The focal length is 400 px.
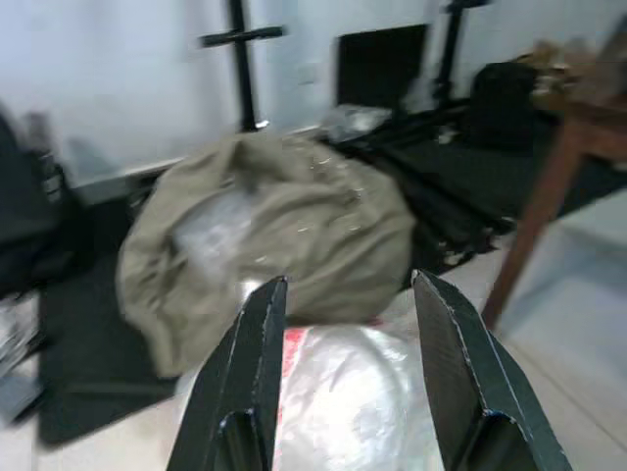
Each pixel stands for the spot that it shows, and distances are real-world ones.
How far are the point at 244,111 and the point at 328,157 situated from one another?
0.49 m

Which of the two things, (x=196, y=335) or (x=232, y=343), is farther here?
(x=196, y=335)

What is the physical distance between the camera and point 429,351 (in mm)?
97

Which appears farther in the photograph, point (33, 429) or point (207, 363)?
point (33, 429)

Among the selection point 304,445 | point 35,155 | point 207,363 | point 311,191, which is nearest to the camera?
point 207,363

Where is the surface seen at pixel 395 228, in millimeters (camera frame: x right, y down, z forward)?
(157, -11, 800)

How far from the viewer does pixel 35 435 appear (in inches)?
34.34

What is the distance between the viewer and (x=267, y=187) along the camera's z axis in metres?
0.87

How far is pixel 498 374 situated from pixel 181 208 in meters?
0.81

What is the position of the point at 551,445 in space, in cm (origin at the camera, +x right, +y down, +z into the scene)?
(3.7, 3.4, 6.2)

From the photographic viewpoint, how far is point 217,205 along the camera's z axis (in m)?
0.84

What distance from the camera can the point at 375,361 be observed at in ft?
2.31

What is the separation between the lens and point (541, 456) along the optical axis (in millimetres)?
62

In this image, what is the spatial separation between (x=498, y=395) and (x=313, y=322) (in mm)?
772

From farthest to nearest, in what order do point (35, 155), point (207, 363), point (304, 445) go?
point (35, 155) > point (304, 445) > point (207, 363)

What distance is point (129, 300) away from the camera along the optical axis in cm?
80.6

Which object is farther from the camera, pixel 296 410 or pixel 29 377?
pixel 29 377

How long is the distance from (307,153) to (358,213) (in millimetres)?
213

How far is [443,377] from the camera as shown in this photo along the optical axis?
8.6cm

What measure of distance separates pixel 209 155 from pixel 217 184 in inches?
2.60

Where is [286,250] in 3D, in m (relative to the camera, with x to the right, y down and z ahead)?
(-0.058, 0.033, 0.761)

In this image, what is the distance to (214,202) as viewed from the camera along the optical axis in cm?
84.4
